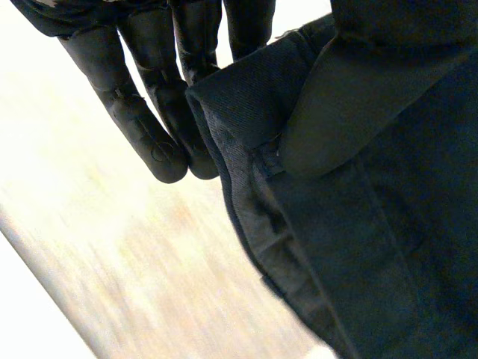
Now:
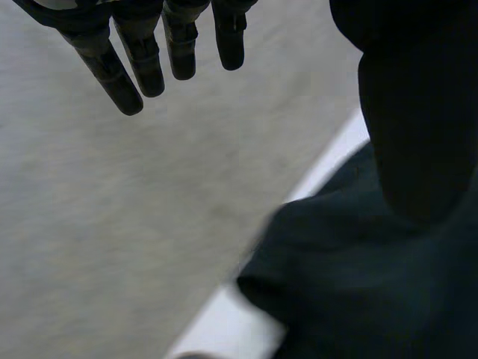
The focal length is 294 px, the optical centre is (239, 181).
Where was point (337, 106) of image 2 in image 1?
out of view
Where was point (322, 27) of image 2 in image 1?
out of view
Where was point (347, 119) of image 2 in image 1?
out of view
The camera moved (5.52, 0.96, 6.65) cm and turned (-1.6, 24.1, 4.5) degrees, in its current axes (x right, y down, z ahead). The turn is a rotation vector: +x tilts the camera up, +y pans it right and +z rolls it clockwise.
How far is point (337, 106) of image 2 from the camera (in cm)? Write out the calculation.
Match in image 1: out of view, so can't triangulate
Depth ≈ 76.0 cm
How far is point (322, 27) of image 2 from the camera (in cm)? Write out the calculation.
Match in image 1: out of view, so can't triangulate
Depth ≈ 76.4 cm
